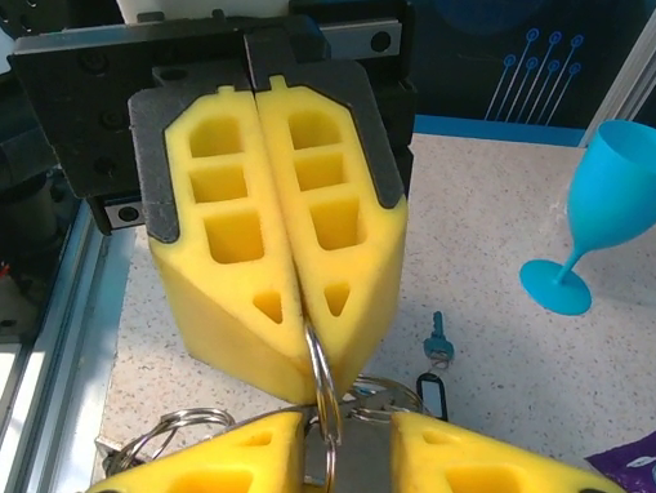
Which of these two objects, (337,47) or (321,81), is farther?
(337,47)

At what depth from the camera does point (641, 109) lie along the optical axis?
770 mm

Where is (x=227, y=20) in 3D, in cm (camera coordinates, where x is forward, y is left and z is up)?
(12.8, 2.5, 5.7)

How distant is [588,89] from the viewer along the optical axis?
0.779 metres

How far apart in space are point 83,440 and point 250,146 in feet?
0.969

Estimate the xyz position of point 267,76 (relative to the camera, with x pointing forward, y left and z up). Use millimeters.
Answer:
(113, 13, 38)

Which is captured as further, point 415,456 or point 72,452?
point 72,452

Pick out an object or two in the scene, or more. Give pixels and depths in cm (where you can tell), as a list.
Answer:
- keyring [318,363]
- black tag [428,395]
- small blue key [440,346]: 42.1 cm

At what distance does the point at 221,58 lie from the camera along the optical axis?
0.124 meters

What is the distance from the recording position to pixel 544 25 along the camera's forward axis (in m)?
0.695

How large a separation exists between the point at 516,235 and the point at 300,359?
1.708 feet

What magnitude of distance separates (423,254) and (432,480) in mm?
451

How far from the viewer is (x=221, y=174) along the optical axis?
0.102 metres

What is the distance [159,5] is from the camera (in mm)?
127

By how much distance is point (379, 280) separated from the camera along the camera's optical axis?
9.4 centimetres

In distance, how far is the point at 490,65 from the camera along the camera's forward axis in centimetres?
72.4

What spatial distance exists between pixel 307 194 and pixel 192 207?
22mm

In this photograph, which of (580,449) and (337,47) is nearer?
(337,47)
